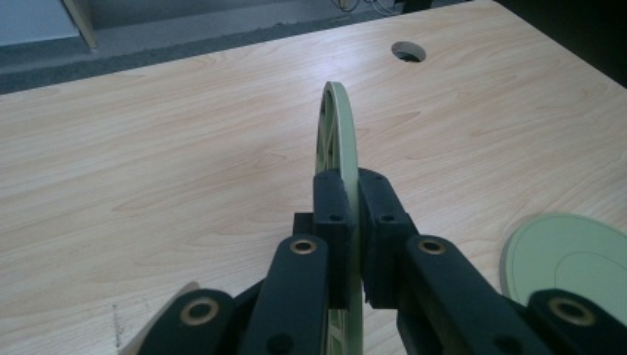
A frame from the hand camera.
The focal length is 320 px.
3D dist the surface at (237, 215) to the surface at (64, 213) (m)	0.141
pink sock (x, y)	Not in this picture.
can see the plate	Yes.
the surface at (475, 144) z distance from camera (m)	0.354
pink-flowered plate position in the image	Not found.
